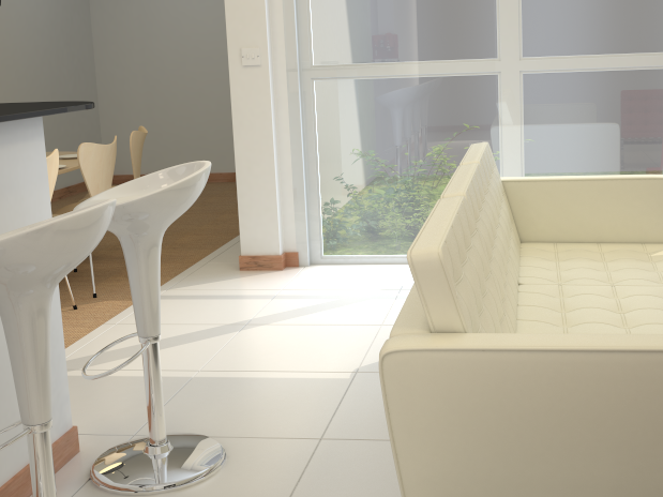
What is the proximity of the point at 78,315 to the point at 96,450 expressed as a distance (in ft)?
6.40

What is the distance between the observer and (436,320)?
2.07 meters

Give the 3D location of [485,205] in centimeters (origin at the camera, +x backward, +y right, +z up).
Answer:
(-331, 54, 15)

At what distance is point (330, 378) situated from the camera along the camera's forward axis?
403 cm

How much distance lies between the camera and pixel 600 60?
218 inches

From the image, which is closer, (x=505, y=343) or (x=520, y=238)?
(x=505, y=343)

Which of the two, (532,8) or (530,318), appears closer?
(530,318)

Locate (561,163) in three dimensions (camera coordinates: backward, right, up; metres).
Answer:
(-5.72, 1.41, 0.52)

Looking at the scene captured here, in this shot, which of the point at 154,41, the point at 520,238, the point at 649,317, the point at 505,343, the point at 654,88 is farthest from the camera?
the point at 154,41

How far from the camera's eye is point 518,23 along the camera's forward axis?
5.59 metres

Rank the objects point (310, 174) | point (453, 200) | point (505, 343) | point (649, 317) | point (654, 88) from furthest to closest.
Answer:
point (310, 174)
point (654, 88)
point (649, 317)
point (453, 200)
point (505, 343)

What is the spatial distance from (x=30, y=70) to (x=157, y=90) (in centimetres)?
156

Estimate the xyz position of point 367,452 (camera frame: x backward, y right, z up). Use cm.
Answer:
(-328, 13, -70)

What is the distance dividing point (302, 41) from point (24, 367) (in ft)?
12.6

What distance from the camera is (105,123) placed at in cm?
1060

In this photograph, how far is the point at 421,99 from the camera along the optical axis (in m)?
5.81

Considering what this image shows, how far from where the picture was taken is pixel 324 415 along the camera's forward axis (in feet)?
11.9

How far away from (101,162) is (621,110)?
3117 mm

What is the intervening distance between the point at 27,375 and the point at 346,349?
84.0 inches

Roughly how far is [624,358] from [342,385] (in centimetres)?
215

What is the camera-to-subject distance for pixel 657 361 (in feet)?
6.17

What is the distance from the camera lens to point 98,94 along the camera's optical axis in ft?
34.6

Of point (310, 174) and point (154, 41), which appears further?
point (154, 41)
